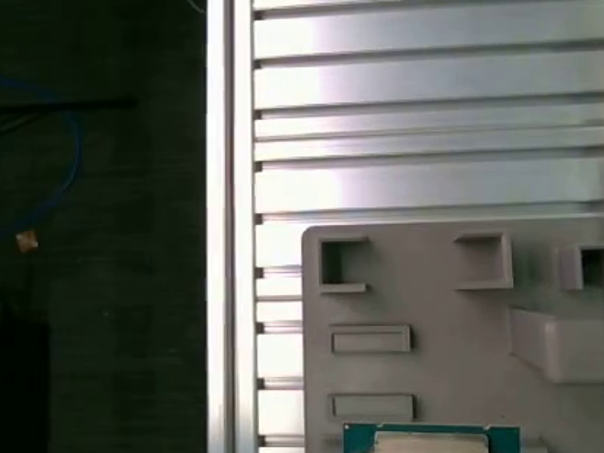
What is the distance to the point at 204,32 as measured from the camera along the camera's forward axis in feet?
4.390

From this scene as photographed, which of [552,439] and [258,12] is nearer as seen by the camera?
[552,439]

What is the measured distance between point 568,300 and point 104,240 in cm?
114.4

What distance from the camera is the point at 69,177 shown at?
1368 millimetres

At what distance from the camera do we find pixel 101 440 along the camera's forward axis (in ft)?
4.243

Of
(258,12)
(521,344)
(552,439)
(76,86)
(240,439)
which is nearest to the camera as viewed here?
(521,344)

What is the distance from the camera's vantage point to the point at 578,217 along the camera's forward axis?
0.390 m

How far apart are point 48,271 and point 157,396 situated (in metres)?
0.382

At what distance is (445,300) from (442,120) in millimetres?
130

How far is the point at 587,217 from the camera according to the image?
1.275 feet

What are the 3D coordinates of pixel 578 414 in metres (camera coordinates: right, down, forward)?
(0.185, 0.126, 0.375)

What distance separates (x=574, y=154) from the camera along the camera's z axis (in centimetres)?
39.8

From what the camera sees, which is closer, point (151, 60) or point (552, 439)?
point (552, 439)

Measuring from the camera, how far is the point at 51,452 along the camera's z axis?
51.49 inches

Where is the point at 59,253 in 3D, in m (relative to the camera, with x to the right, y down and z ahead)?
(-0.551, 0.061, 1.357)

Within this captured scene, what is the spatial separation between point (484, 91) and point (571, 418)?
0.235 meters

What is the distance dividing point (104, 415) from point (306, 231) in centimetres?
106.2

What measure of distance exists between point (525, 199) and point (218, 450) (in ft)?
0.925

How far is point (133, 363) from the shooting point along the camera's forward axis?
1299 millimetres

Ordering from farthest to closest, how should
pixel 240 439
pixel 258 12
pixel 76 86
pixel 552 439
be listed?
pixel 76 86 → pixel 258 12 → pixel 240 439 → pixel 552 439

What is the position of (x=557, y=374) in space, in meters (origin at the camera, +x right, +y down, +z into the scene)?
(0.115, 0.067, 0.253)

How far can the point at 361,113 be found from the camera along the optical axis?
42.6 cm
